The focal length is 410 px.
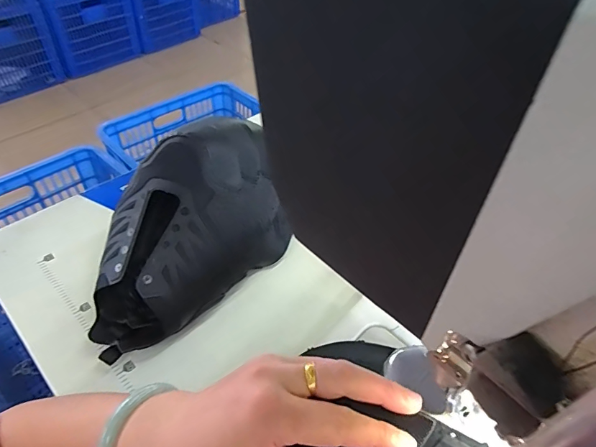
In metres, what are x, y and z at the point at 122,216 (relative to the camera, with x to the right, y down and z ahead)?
(-0.190, -0.007, 0.448)

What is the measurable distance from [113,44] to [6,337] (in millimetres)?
2004

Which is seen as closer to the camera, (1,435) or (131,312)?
(1,435)

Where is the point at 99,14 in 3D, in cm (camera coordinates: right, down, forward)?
(-110.7, -116.7, 231.1)

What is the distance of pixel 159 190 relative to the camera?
1.425 ft

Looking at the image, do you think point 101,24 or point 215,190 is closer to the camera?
point 215,190

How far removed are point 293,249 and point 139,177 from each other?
0.691 ft

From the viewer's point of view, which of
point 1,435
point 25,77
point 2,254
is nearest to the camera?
point 1,435

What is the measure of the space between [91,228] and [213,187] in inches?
9.94

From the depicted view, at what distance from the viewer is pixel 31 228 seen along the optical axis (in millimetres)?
558

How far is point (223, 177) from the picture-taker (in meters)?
0.420

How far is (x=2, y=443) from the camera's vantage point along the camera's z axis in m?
0.296

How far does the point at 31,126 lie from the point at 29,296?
184.5cm

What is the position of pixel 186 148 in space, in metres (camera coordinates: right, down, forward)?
(-0.116, -0.078, 0.429)

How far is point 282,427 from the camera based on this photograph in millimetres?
205

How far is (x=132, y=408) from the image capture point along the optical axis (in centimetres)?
25.9

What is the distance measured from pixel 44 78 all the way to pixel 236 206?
7.853ft

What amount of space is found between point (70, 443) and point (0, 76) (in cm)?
246.5

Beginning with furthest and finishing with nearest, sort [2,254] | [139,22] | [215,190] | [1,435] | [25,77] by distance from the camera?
[139,22] > [25,77] > [2,254] > [215,190] > [1,435]

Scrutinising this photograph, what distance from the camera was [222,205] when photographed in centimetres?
42.3

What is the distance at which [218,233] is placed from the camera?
1.395 feet

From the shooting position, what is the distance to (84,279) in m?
0.513
